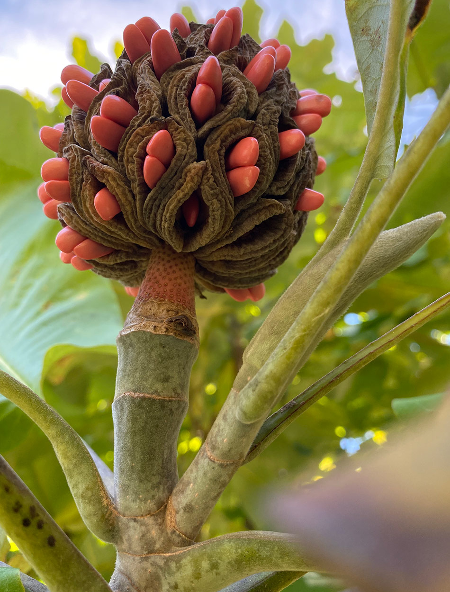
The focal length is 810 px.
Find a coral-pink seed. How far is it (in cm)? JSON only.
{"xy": [163, 52], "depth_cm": 20.1}
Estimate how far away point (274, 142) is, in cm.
20.1
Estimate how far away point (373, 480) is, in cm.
11.9
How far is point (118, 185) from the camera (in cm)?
19.5
